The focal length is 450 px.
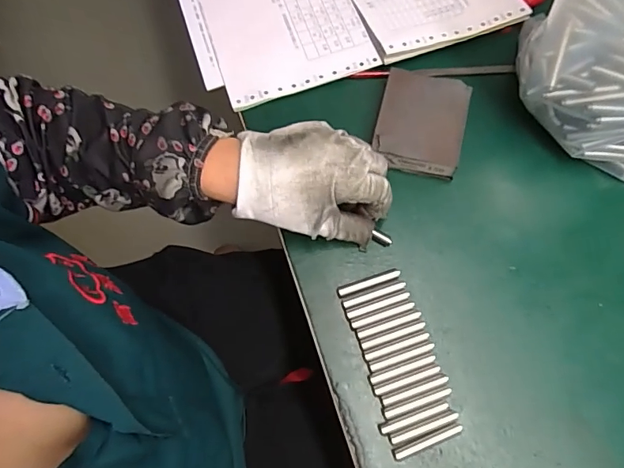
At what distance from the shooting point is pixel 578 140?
0.337 meters

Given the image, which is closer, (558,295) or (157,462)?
(157,462)

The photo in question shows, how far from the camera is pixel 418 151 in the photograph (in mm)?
351

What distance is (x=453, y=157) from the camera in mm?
345

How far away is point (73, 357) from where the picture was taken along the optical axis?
0.215 m

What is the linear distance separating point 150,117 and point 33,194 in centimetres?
10.0

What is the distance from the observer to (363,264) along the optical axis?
0.341 meters

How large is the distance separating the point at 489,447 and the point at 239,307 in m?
0.267

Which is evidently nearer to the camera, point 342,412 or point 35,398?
point 35,398

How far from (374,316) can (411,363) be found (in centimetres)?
4.1

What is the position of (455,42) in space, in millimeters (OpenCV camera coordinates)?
(130, -172, 402)

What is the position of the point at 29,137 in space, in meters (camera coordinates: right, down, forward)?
(-0.197, -0.067, 0.323)

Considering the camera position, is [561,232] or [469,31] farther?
[469,31]

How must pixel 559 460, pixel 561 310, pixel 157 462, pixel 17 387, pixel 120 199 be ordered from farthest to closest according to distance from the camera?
pixel 120 199
pixel 561 310
pixel 559 460
pixel 157 462
pixel 17 387

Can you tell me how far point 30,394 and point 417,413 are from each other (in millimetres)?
225

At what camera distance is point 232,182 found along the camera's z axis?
0.310 m

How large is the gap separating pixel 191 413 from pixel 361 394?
11.8 centimetres

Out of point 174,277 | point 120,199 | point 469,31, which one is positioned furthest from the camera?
point 174,277

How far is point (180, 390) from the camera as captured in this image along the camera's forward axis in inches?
12.30

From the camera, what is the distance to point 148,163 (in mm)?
310

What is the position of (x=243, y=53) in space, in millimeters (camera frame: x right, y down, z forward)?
(-63, -166, 417)

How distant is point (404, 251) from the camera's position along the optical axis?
34.6 centimetres

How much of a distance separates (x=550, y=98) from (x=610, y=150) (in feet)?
0.219
